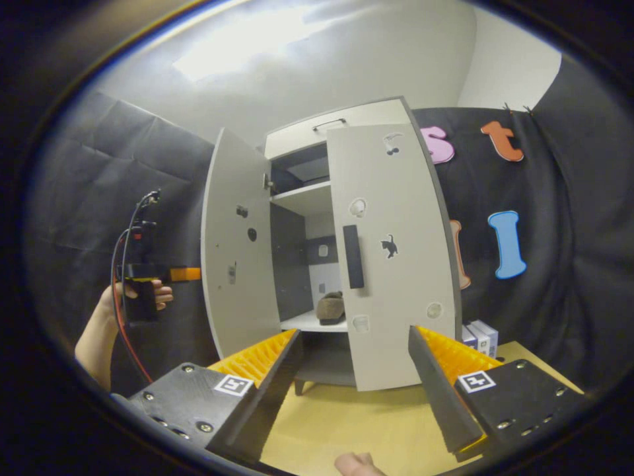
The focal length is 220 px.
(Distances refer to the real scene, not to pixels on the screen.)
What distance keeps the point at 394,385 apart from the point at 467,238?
2.234 ft

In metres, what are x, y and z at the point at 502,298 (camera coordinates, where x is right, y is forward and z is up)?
(0.774, 0.604, -0.295)

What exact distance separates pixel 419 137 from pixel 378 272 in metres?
0.448

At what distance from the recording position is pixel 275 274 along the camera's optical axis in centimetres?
64.2

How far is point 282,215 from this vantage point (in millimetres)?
760

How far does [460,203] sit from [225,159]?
87.0 centimetres

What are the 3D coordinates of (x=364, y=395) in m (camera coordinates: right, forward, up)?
(0.125, 0.493, -0.576)

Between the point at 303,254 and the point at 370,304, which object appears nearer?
the point at 370,304

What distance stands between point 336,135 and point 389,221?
35.8 centimetres

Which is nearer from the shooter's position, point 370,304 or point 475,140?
point 370,304

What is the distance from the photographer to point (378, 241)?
19.73 inches

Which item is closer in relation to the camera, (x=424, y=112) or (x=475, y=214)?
(x=475, y=214)

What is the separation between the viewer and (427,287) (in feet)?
1.431

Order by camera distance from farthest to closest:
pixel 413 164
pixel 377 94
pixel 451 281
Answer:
pixel 377 94
pixel 413 164
pixel 451 281

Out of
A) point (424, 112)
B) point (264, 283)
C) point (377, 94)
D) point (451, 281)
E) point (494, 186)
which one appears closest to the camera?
point (451, 281)

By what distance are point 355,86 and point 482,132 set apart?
1370mm

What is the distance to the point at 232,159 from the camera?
513 millimetres

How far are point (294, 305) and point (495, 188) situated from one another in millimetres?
995

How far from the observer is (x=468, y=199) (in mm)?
705

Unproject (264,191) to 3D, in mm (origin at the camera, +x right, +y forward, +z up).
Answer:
(-173, 657, 169)

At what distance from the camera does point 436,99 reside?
156.3 centimetres

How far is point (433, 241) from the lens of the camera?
446mm

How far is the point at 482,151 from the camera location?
67.5 cm
